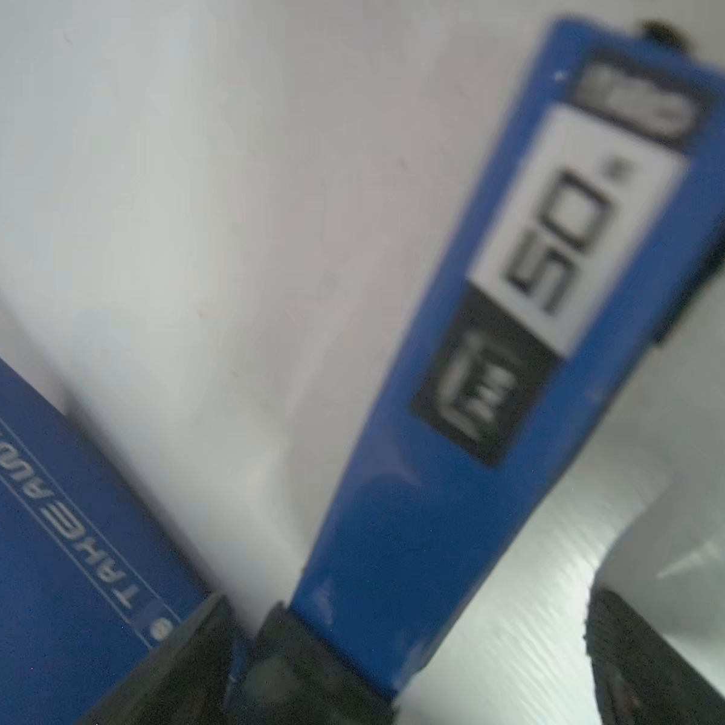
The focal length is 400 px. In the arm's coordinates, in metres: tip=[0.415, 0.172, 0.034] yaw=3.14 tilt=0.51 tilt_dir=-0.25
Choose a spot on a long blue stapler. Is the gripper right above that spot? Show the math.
Long blue stapler: pixel (505, 315)
Where the gripper would land: (442, 540)
Offset right in the picture ≈ 0.017 m
Offset up in the picture ≈ 0.068 m
Picture right, in the arm's axes = (cos(yaw), sin(yaw)) = (cos(3.14), sin(3.14)) = (-1.000, 0.002)
Picture up, in the arm's axes = (-sin(yaw), cos(yaw)) = (-0.002, -1.000)
Move = offset right · picture right + offset up · picture up = 0.017 · (-1.000, 0.002) + 0.068 · (-0.002, -1.000) = (-0.017, -0.068) m
Target = tip + move = (0.415, 0.172) + (-0.017, -0.068) = (0.398, 0.104) m
Length of the move = √((-0.017)² + (-0.068)²) = 0.070 m
Lined up (within 0.02 m)? 0.070 ≥ 0.02, so no
